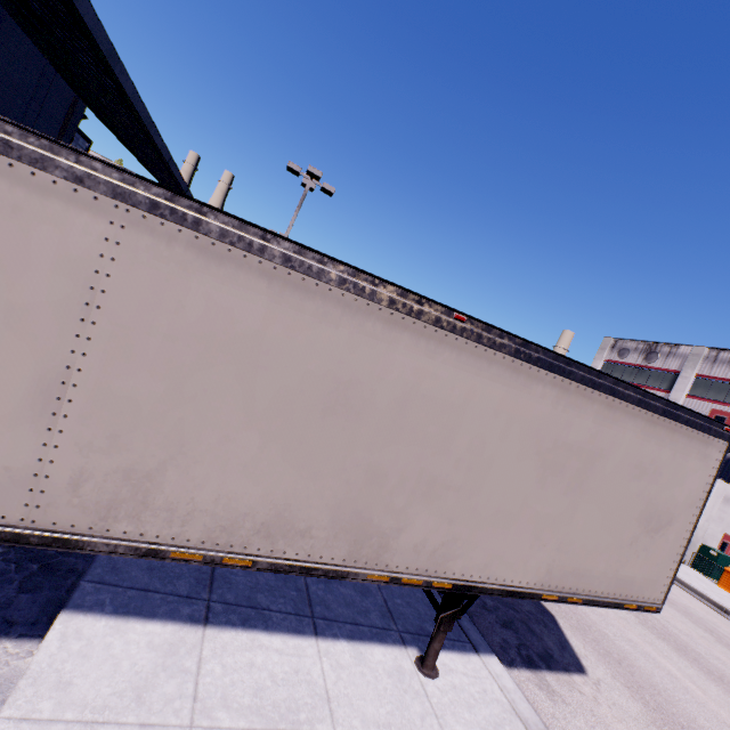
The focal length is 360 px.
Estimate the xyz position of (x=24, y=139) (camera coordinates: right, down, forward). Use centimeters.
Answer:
(-223, -148, 239)

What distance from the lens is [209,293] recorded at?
2.84m

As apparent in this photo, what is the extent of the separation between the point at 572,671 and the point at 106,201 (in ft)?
29.5

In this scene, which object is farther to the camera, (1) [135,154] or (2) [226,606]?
(1) [135,154]

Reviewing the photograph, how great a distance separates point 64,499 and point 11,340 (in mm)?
1222

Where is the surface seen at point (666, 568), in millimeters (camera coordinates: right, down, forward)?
(4262, 2876, 5156)

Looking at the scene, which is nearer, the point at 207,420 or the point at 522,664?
the point at 207,420

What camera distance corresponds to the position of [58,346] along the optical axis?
102 inches

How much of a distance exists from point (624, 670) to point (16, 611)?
961cm

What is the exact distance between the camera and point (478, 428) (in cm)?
380

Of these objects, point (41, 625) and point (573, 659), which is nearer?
point (41, 625)

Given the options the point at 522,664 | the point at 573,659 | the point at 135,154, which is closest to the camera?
the point at 522,664

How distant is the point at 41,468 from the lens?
2689 mm

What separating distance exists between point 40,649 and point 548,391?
5.08 m

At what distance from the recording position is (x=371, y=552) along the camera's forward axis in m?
3.66

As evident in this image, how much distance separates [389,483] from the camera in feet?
11.8

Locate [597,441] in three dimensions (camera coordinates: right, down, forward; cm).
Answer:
(276, 92, 434)

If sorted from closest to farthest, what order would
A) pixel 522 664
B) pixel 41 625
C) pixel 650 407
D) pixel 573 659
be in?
1. pixel 41 625
2. pixel 650 407
3. pixel 522 664
4. pixel 573 659

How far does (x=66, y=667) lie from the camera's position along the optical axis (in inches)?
111

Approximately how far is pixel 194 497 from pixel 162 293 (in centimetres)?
168

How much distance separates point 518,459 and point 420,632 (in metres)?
2.96

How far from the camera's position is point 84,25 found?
13.8ft

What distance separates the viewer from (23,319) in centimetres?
252
